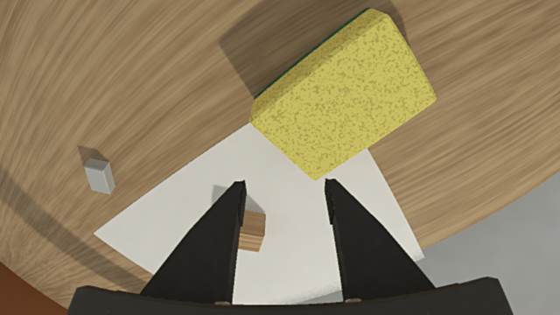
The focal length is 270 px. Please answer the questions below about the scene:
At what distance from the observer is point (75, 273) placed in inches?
15.43

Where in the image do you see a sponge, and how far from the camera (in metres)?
(343, 94), 0.150 metres

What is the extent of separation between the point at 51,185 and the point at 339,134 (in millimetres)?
325

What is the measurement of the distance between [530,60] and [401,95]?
0.496ft

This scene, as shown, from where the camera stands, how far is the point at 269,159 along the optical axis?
0.221 metres

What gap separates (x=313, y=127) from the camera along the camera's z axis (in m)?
0.163

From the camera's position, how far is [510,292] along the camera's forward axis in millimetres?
393

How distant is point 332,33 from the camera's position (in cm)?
15.9

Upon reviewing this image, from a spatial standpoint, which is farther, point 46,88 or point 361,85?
point 46,88

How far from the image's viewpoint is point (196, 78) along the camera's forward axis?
0.180m

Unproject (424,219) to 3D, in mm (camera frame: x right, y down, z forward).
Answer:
(160, 68, 269)

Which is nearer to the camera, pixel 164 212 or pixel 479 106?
pixel 479 106

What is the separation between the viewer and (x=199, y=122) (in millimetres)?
201

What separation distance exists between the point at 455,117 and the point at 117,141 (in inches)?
11.35

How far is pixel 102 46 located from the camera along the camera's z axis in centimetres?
16.1

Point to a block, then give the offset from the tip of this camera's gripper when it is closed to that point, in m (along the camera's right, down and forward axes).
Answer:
(252, 231), offset (-0.027, 0.053, 0.112)

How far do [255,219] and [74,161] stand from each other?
19.5 cm

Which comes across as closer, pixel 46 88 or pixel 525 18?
pixel 525 18

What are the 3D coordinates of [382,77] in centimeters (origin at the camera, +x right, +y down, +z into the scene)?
(5.8, -4.5, 14.2)
